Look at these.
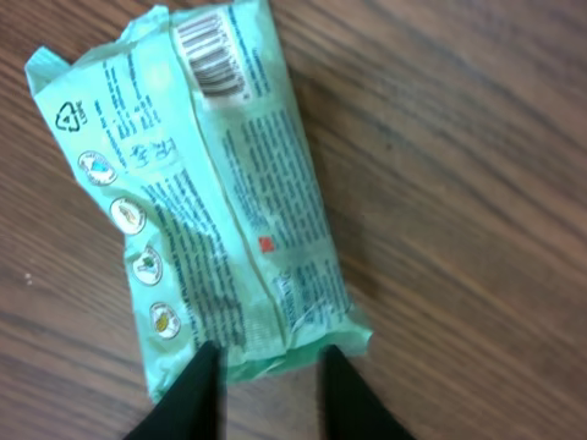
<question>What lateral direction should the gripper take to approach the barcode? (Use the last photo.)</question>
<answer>left</answer>
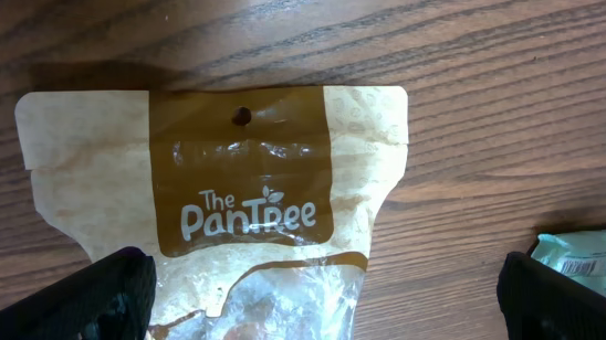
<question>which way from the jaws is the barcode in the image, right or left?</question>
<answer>right</answer>
